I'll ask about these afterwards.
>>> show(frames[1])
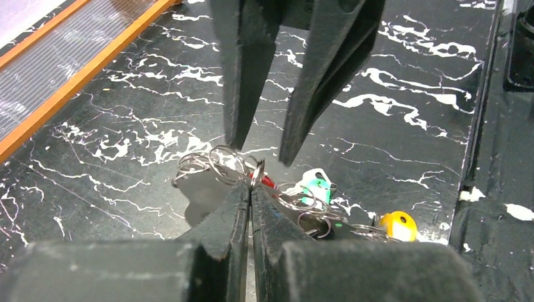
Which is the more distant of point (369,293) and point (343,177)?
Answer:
Out of point (369,293) and point (343,177), the one further from the camera is point (343,177).
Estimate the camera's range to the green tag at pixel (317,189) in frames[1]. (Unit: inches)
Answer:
From the lens, the green tag at pixel (317,189) in frames[1] is about 10.2 in away.
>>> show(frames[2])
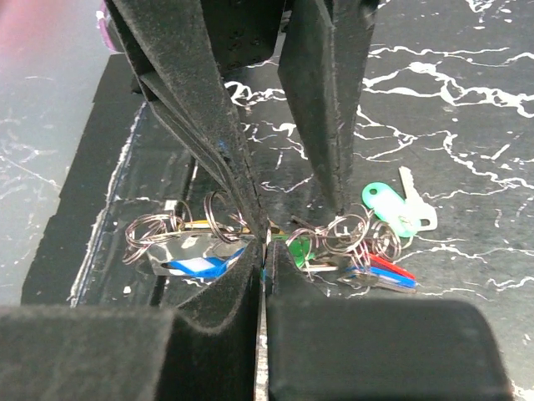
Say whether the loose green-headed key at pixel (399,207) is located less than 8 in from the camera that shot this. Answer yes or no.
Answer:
No.
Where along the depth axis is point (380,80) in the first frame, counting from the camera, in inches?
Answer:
The distance from the camera to point (380,80) in the first frame is 12.9 in.
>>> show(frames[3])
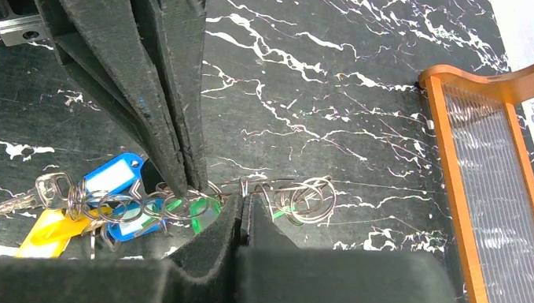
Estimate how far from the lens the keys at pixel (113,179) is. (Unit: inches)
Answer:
The keys at pixel (113,179) lie at roughly 9.0 in from the camera.
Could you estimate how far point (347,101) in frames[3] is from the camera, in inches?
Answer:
The photo places point (347,101) in frames[3] at a depth of 14.8 in.
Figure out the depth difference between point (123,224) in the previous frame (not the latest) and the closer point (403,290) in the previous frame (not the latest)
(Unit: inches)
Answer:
Relative to point (403,290) in the previous frame (not the latest), point (123,224) in the previous frame (not the latest) is further back by 3.1 in.
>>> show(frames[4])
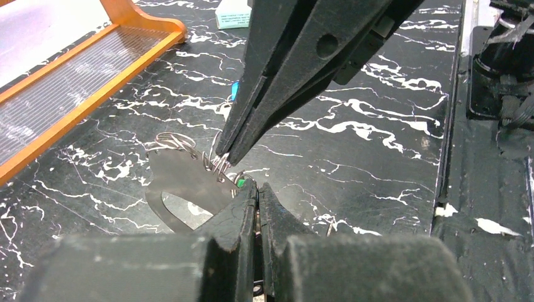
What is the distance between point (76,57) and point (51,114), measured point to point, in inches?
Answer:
A straight line from point (76,57) to point (51,114) would be 6.2 in long.
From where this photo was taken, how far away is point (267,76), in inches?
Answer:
Along the camera's viewing axis, point (267,76) is 4.7 in out.
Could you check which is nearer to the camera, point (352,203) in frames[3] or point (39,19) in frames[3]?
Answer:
Out of point (352,203) in frames[3] and point (39,19) in frames[3], closest to the camera is point (39,19) in frames[3].
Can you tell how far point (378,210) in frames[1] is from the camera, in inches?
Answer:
Point (378,210) in frames[1] appears at a camera distance of 9.7 in.
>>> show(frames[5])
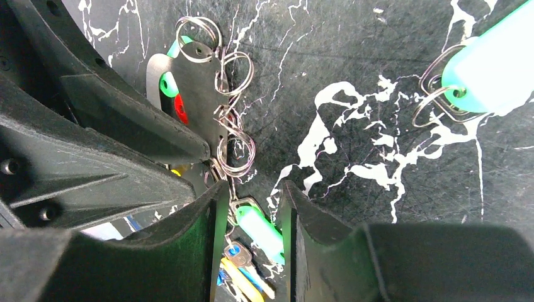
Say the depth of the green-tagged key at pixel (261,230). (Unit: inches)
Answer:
Relative to the camera, the green-tagged key at pixel (261,230) sits at a depth of 7.1 in.
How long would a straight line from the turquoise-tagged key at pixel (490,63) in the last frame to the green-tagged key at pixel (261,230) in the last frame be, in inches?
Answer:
Straight-line distance, the turquoise-tagged key at pixel (490,63) in the last frame to the green-tagged key at pixel (261,230) in the last frame: 5.7 in.
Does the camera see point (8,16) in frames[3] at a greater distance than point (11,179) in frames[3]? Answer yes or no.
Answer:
No.
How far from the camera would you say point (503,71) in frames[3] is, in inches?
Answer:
From the lens, point (503,71) in frames[3] is about 22.9 in away.
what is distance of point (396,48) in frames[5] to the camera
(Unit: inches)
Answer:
Looking through the camera, point (396,48) in frames[5] is about 4.0 in away.
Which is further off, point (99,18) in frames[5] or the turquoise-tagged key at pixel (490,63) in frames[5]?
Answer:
Between point (99,18) in frames[5] and the turquoise-tagged key at pixel (490,63) in frames[5], the object deeper in the scene is point (99,18) in frames[5].
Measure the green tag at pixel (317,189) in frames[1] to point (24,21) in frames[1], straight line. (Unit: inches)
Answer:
Going straight from the green tag at pixel (317,189) in frames[1] to point (24,21) in frames[1] covers 24.5 in.
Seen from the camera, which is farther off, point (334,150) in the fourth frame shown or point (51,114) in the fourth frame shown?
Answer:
When point (334,150) in the fourth frame shown and point (51,114) in the fourth frame shown are compared by camera distance, the farther is point (51,114) in the fourth frame shown.
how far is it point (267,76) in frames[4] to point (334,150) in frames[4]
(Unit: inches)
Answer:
The distance of point (267,76) in frames[4] from point (334,150) in frames[4] is about 7.6 in.
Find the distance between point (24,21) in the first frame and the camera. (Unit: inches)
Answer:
Point (24,21) in the first frame has a depth from the camera of 20.9 in.
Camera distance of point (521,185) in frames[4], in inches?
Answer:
Looking through the camera, point (521,185) in frames[4] is about 9.6 in away.
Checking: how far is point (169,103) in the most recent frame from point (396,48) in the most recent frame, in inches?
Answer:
The actual distance between point (169,103) in the most recent frame and point (396,48) in the most recent frame is close to 5.7 in.
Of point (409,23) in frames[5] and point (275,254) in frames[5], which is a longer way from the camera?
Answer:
For point (409,23) in frames[5] versus point (275,254) in frames[5], the deeper object is point (275,254) in frames[5].
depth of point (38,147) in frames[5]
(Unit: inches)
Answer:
The range from the camera to point (38,147) in frames[5] is 4.6 in.
